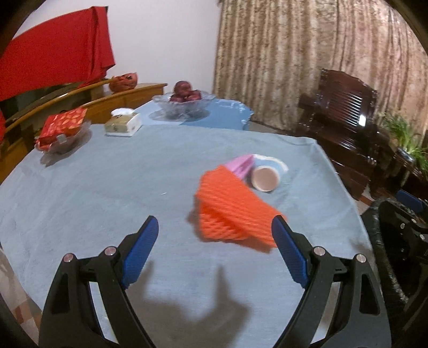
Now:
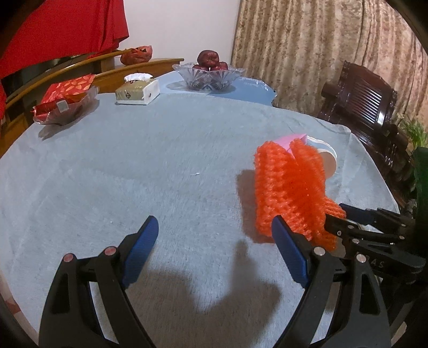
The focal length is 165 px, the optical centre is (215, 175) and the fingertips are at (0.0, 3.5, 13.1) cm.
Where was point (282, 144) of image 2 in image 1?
[231, 166]
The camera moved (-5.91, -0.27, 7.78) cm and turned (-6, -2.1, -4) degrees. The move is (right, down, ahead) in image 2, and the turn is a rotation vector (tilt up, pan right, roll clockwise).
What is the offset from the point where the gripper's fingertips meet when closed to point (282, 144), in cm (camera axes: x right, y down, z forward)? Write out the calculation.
Match in image 1: (231, 166)
Lens distortion: too large to triangulate
Estimated depth ≈ 23.4 cm
Right of the camera ≈ 10.2 cm
Down from the camera ≈ -4.7 cm
From the fingertips = (right, down, depth) − fingertips = (10.2, -4.7, 23.4) − (0.0, 3.5, 13.1) = (10.2, -8.2, 10.3) cm
Between the fingers? no
